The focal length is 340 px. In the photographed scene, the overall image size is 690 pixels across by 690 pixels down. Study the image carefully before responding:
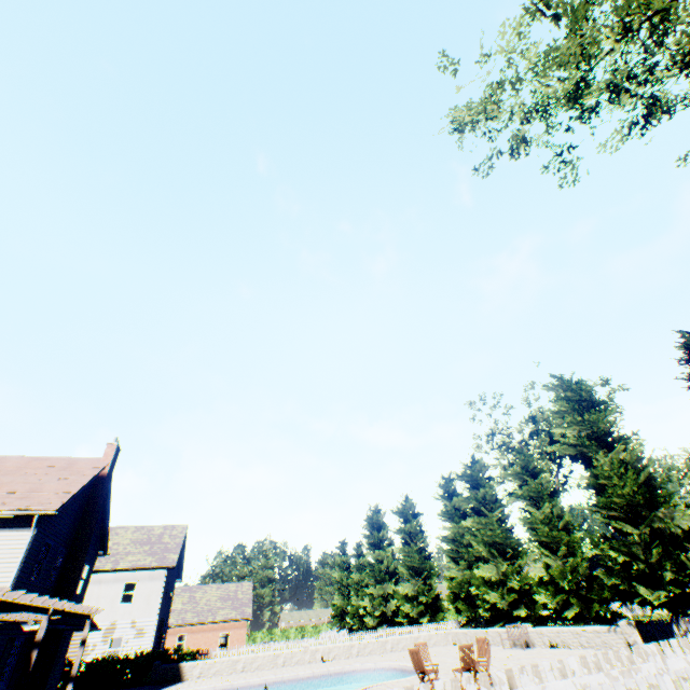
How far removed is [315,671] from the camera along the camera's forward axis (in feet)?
60.8

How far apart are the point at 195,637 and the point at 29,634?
3552cm

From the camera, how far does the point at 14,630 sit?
14.3 metres

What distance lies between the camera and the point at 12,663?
14469 millimetres

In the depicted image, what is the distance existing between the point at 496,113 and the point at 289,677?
2761 centimetres

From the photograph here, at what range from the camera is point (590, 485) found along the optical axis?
19.1 meters

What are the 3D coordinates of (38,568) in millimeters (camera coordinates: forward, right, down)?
(15867, -14107, 10289)

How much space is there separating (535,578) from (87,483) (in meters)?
26.2

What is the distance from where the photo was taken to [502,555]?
25.4 m

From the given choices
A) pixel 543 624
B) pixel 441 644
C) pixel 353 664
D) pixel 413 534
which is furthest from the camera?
pixel 413 534

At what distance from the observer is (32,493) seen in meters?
16.7

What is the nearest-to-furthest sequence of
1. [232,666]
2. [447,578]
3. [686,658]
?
[686,658] → [232,666] → [447,578]

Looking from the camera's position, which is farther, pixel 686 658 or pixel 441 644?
pixel 441 644

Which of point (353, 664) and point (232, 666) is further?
point (232, 666)

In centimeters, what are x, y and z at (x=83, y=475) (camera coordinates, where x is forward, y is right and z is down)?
(1916, -1452, 727)

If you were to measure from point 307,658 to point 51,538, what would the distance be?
1723 centimetres

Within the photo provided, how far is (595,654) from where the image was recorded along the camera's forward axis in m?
4.84

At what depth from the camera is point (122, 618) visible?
89.7ft

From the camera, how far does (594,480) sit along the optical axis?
18.4 m

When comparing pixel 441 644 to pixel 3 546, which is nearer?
pixel 3 546

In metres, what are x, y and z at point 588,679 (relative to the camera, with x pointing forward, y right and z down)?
(4.58, 3.23, 4.45)

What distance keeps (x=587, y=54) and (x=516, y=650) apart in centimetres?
2580

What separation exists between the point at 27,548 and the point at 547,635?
83.1ft
